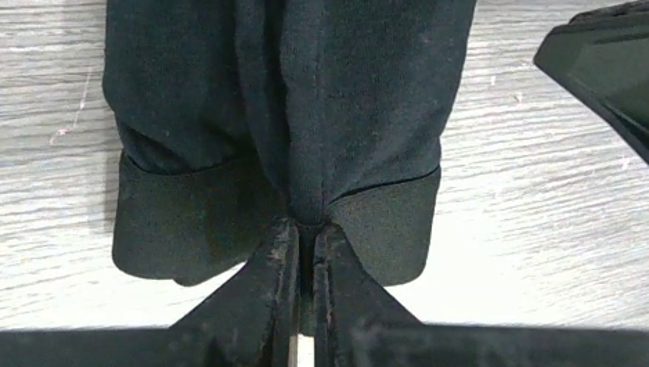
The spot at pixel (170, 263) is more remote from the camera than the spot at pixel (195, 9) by twenty-eight millimetres.
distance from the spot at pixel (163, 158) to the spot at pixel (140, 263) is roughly thirty-three millimetres
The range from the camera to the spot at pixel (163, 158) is one hundred fifty-five millimetres.
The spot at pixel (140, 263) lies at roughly one hundred sixty-eight millimetres from the camera.
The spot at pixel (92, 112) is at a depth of one hundred fifty-nine millimetres.
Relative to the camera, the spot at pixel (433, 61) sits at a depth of one hundred fifty-eight millimetres.
